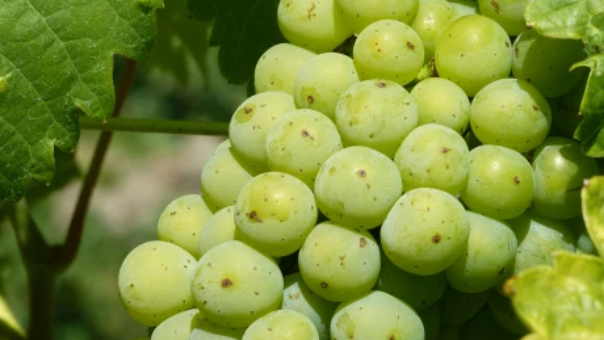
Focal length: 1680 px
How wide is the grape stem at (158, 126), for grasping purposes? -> 0.2 cm, roughly.
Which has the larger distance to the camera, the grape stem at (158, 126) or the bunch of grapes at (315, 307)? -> The more distant is the grape stem.
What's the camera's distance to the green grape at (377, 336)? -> The camera is 26.0 cm from the green grape at (377, 336).
